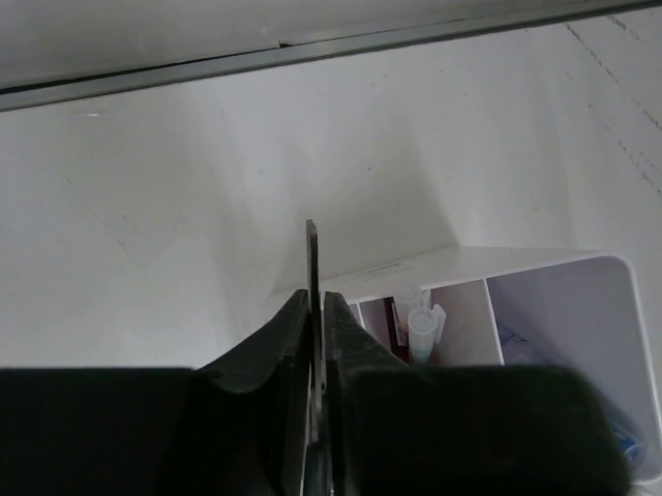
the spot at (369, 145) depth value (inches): 10.6
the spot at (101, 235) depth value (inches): 9.8
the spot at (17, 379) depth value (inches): 1.3
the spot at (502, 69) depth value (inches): 11.0
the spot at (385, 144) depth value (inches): 10.6
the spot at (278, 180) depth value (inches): 10.3
